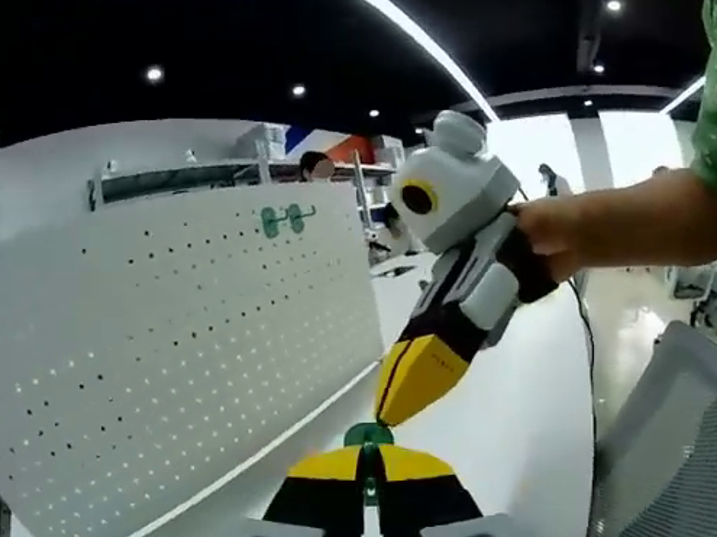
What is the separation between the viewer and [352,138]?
4.760 metres

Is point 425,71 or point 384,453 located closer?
point 384,453

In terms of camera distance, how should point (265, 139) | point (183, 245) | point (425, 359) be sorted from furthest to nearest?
1. point (265, 139)
2. point (183, 245)
3. point (425, 359)

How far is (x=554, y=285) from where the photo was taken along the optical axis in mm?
206

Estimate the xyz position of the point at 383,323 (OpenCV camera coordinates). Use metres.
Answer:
(0.071, 0.158, 0.869)

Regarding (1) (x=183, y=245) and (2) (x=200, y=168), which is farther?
(2) (x=200, y=168)

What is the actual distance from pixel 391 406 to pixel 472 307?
6.1cm

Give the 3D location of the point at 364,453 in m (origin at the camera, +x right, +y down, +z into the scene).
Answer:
(0.002, 0.073, 0.105)

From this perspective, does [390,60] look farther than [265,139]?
Yes

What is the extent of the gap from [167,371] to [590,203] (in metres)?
0.436

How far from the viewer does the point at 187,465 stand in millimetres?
276

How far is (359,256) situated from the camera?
0.591 metres

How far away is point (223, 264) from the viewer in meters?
0.361

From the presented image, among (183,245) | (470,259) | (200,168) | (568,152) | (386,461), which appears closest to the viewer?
(386,461)

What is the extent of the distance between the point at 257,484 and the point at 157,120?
10.627 feet

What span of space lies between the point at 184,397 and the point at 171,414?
0.028 metres

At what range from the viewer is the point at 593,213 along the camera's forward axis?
0.172 meters

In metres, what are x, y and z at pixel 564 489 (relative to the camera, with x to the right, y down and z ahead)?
(0.218, 0.224, 0.201)

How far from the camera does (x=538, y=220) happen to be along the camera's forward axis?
182 millimetres

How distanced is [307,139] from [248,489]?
426.9cm

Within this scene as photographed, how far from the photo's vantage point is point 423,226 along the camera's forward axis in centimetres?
20.7

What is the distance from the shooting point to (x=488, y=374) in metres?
0.481

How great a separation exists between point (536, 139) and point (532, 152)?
0.277 metres
